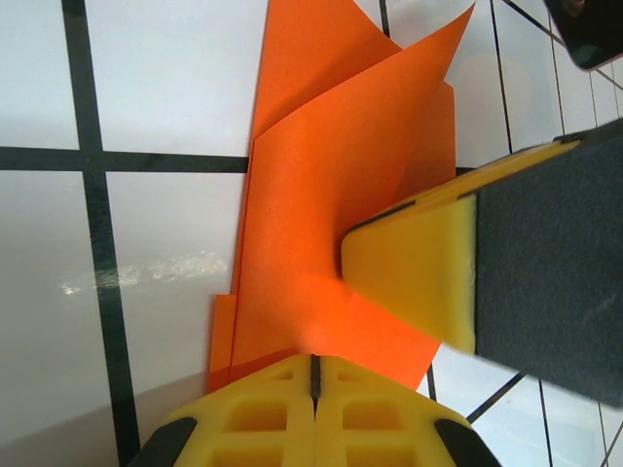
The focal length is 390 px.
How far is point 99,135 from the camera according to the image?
0.073 m

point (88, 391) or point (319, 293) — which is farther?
point (319, 293)

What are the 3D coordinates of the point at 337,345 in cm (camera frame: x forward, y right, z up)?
(10.7, 0.8, -3.1)

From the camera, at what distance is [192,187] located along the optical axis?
0.085 metres

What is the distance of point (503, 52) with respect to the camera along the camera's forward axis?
208 mm

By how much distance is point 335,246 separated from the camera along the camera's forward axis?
0.357ft

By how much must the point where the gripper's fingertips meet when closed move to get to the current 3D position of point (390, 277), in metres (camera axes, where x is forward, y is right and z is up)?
(0.002, 0.019, 0.024)

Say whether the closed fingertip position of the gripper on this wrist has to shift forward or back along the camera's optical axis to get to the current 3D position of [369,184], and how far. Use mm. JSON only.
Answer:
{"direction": "forward", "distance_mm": 27}

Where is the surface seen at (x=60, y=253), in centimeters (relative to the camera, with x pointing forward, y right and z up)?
(6.7, -4.4, -0.3)

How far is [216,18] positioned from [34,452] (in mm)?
95

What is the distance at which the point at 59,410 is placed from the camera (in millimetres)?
65

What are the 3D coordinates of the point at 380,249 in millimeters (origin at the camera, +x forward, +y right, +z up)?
(97, 18, -3)

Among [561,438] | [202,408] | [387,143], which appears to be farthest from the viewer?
[561,438]

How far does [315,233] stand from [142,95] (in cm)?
5.2

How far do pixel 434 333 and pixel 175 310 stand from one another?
57 millimetres

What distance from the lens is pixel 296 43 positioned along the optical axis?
10.8cm

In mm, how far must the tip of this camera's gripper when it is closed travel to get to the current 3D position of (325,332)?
14

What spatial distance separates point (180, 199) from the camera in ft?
0.271

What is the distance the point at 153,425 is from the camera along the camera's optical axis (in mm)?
75

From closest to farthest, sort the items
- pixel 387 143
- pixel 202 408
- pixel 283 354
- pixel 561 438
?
pixel 202 408, pixel 283 354, pixel 387 143, pixel 561 438

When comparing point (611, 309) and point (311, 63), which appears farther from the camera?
point (311, 63)

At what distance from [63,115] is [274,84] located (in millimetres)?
51

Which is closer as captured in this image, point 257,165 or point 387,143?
point 257,165

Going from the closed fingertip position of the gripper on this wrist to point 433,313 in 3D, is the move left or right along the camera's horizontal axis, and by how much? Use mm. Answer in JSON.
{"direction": "right", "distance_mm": 27}

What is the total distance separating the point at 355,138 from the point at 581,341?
0.251ft

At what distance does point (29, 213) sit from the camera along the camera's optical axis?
0.213 ft
